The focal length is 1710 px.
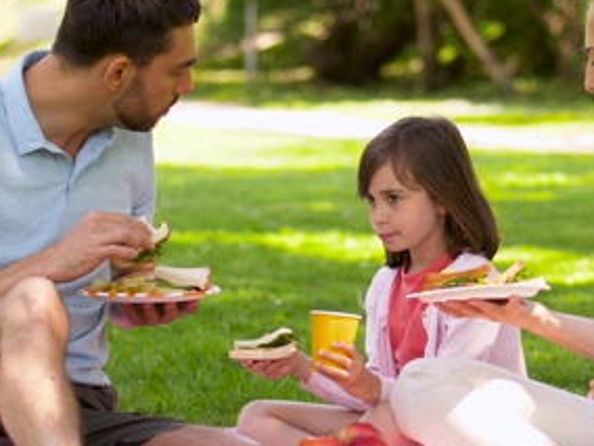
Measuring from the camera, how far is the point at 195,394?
6042 millimetres

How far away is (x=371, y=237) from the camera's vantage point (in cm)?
1047

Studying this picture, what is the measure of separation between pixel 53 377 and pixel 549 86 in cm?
2292

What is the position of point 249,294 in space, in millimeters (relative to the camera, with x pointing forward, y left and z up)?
(8285, 226, -344)

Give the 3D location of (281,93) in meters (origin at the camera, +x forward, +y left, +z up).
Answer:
(27.87, 0.25, 2.11)

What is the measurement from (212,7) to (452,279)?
31.2 meters

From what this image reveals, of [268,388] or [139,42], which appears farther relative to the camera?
[268,388]

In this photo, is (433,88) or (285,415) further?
(433,88)

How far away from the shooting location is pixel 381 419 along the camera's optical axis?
4478 mm

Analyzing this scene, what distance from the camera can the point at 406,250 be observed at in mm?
4772

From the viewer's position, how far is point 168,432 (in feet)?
14.5

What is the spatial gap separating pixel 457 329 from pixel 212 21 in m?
29.6

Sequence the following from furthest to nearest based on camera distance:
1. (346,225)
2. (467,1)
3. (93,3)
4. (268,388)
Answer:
(467,1) → (346,225) → (268,388) → (93,3)

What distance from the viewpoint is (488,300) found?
13.6ft

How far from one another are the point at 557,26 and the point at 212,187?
1382 centimetres

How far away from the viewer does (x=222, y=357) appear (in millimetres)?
6696

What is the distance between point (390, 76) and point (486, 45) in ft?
12.1

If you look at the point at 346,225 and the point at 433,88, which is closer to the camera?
the point at 346,225

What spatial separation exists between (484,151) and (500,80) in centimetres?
951

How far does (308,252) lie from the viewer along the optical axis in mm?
9816

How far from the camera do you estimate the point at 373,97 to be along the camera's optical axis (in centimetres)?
2701

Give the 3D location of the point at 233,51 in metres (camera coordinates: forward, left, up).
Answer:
(33.93, 1.25, 3.38)

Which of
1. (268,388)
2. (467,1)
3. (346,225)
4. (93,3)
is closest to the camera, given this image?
(93,3)
